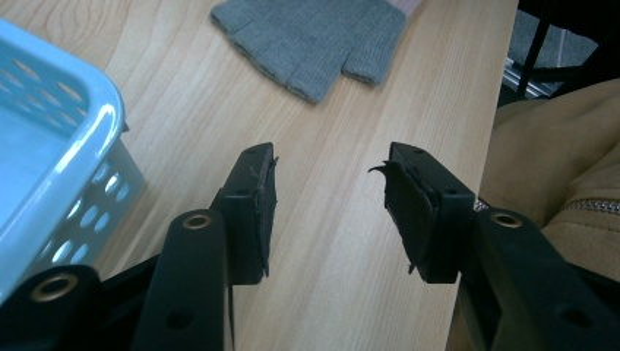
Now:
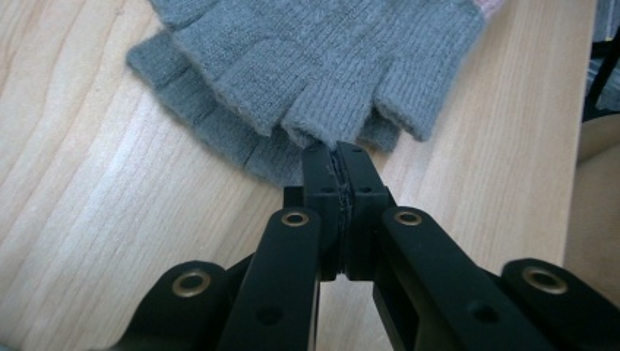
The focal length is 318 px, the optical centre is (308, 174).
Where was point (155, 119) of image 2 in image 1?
[223, 51]
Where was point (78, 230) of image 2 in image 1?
[175, 113]
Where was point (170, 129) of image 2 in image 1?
[233, 58]
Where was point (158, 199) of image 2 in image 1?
[225, 100]
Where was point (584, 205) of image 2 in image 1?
[504, 143]
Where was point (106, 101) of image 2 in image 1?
[190, 38]
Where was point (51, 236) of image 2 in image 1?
[159, 114]
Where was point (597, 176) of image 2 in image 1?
[514, 125]
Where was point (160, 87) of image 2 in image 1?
[226, 32]
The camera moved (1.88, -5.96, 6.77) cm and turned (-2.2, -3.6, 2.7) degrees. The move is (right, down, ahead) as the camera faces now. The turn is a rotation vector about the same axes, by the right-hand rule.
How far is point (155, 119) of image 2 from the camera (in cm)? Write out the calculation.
In image 1: (223, 51)
Lens distortion: small
Without the rotation = (223, 51) rotated by (2.2, 3.6, -2.7) degrees = (237, 42)
Disparity in x = 237 − 155 = 82 px
Pixels from centre = 237 − 308 = -71 px
Depth = (focal length × move right − pixels from centre × move ahead) ÷ disparity = (318 × 1.88 − (-71) × 6.77) ÷ 82 = (597.84 − (-480.67)) ÷ 82 = 1078.51 ÷ 82 = 13.2 cm
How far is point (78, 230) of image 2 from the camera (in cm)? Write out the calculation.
In image 1: (175, 113)
Lens distortion: small
Without the rotation = (175, 113) rotated by (2.2, 3.6, -2.7) degrees = (194, 108)
Disparity in y = 108 − 230 = -122 px
Pixels from centre = 108 − 174 = -66 px
Depth = (focal length × move down − pixels from centre × move ahead) ÷ disparity = (318 × (-5.96) − (-66) × 6.77) ÷ (-122) = (-1895.28 − (-446.82)) ÷ (-122) = -1448.46 ÷ (-122) = 11.9 cm
